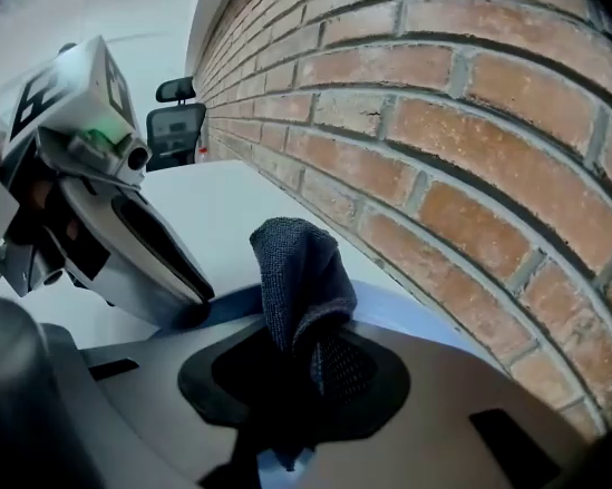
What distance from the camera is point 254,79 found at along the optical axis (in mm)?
299

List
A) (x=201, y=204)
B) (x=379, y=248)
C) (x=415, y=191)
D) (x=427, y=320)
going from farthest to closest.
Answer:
(x=201, y=204)
(x=379, y=248)
(x=415, y=191)
(x=427, y=320)

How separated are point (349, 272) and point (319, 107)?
229mm

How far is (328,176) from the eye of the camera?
0.228 meters

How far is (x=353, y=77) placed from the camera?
0.140 meters

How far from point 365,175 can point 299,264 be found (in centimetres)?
14.5

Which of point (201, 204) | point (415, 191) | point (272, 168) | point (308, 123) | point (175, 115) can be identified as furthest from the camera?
point (175, 115)

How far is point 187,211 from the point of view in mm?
240

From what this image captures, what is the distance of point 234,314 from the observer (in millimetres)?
111

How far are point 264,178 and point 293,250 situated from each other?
0.329 meters

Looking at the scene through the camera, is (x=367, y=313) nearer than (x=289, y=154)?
Yes

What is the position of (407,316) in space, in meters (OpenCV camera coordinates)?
(0.085, 0.061, 0.126)

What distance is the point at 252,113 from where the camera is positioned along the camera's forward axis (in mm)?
351

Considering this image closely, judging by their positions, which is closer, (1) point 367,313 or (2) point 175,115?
(1) point 367,313

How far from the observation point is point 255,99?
1.054ft

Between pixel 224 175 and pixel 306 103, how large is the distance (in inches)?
10.14

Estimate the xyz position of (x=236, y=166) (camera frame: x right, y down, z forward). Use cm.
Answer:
(-19.3, -21.8, 42.1)

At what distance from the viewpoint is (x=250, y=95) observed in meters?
0.337

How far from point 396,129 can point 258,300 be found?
0.201 meters

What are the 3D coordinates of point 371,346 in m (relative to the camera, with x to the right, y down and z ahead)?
(0.029, 0.046, 0.068)

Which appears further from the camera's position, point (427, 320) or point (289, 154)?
point (289, 154)

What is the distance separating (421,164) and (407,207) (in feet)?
0.147

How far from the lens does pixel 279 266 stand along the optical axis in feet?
0.311
